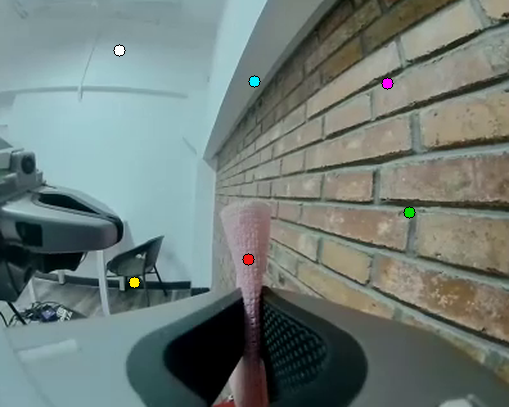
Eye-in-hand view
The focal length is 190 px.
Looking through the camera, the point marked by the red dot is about 10.1 cm away.
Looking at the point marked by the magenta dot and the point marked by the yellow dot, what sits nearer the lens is the point marked by the magenta dot.
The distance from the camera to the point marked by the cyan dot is 56.7 cm.
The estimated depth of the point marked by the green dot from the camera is 19.2 cm.
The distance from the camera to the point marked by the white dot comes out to 159.4 cm.
